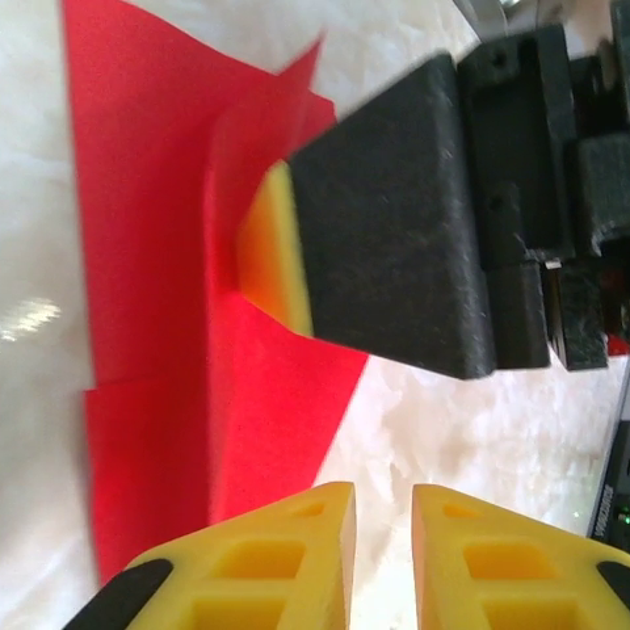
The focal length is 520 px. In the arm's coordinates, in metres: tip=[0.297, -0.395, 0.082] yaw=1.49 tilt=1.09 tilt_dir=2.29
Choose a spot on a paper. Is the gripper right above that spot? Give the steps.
Paper: pixel (141, 263)
Where the gripper would land: (184, 487)
Gap right in the picture ≈ -0.019 m
Gap up in the picture ≈ 0.056 m
Picture right, in the arm's axes = (cos(yaw), sin(yaw)) = (cos(1.49), sin(1.49)) = (0.081, 0.997)
Picture up, in the arm's axes = (-sin(yaw), cos(yaw)) = (-0.997, 0.081)
Move = gap right × picture right + gap up × picture up = -0.019 × (0.081, 0.997) + 0.056 × (-0.997, 0.081) = (-0.057, -0.014) m
New position = tip + move = (0.297, -0.395) + (-0.057, -0.014) = (0.240, -0.409) m
Length of the move = √((-0.057)² + (-0.014)²) = 0.059 m
Lined up (within 0.02 m)? 0.059 ≥ 0.02, so no
